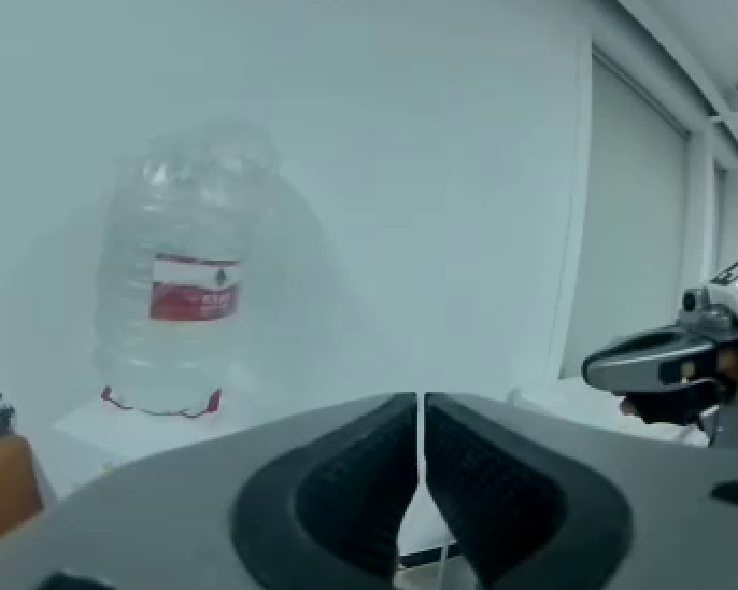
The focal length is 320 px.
Looking at this photo, is the spot at pixel column 599, row 399 or the spot at pixel column 485, row 24 farther from where the picture was taken? Answer in a sentence. Between the spot at pixel column 599, row 399 and the spot at pixel column 485, row 24, the more distant from the lens is the spot at pixel column 599, row 399.
What's the range from the camera to the spot at pixel column 358, row 89? Answer in a sentence. The distance from the camera to the spot at pixel column 358, row 89 is 80.7 cm.
please estimate depth for the spot at pixel column 663, row 181
Answer in a sentence. The distance between the camera and the spot at pixel column 663, row 181 comes out to 160.8 cm.
Need depth of the spot at pixel column 396, row 89 from the camera. Answer in a sentence. Looking through the camera, the spot at pixel column 396, row 89 is about 83.5 cm away.
I want to know how far the spot at pixel column 317, row 429 is from the spot at pixel column 396, row 89. Answer in a sentence. The actual distance between the spot at pixel column 317, row 429 and the spot at pixel column 396, row 89 is close to 98.7 cm.
